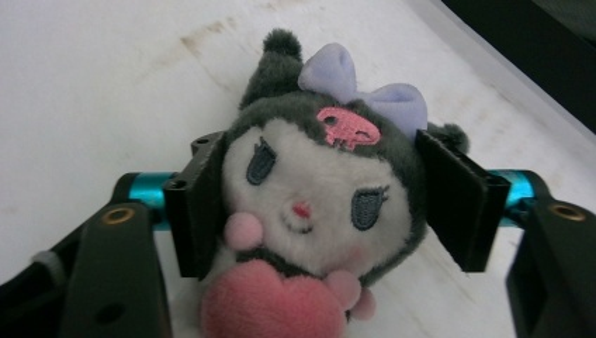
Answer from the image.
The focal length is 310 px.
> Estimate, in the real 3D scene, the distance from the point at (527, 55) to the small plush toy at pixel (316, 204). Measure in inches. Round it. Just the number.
7
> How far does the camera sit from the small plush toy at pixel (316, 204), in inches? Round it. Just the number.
3
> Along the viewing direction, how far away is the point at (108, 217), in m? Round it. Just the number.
0.07
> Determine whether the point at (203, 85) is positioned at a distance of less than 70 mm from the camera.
no
